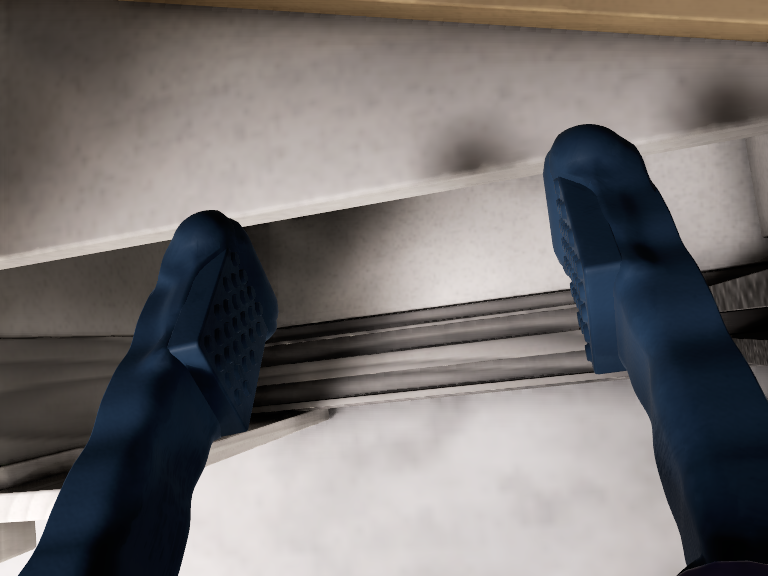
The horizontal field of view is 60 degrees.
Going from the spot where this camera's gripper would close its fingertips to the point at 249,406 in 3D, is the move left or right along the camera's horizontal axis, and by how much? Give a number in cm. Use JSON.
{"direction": "left", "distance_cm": 2.8}

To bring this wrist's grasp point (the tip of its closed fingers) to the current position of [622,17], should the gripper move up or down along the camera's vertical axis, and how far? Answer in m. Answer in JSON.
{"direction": "up", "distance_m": 0.066}

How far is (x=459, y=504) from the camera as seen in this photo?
64.8cm

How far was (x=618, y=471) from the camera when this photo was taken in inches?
24.11

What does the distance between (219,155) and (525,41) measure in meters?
0.11

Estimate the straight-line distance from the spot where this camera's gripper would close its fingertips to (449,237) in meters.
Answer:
0.45

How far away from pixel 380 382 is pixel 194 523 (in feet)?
0.97

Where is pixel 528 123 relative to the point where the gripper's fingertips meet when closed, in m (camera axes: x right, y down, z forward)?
(0.041, -0.040, 0.070)

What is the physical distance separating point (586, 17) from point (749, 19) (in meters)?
0.04

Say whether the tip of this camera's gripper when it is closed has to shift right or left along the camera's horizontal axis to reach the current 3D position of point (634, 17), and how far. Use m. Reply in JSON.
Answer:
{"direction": "right", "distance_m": 0.067}

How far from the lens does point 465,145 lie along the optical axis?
21.0cm

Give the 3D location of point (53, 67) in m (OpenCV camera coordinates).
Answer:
(-0.125, -0.084, 0.253)

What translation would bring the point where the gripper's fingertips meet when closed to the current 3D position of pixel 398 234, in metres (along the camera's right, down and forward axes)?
(0.010, -0.037, 0.457)

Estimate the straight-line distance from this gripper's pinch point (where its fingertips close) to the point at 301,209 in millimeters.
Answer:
100

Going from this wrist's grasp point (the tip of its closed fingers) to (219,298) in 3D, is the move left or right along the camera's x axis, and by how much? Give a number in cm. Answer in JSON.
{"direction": "left", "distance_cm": 3.2}

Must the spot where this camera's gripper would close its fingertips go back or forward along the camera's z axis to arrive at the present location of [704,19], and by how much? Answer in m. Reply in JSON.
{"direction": "forward", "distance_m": 0.047}

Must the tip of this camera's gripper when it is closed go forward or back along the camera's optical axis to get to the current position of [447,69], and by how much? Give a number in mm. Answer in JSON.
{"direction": "forward", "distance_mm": 77}

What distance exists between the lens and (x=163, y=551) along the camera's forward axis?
0.296 feet

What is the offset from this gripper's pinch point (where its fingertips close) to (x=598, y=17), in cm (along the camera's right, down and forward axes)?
(5.8, -6.7, 5.6)

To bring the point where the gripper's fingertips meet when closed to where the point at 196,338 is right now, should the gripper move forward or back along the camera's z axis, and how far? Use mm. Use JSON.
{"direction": "back", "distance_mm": 29}
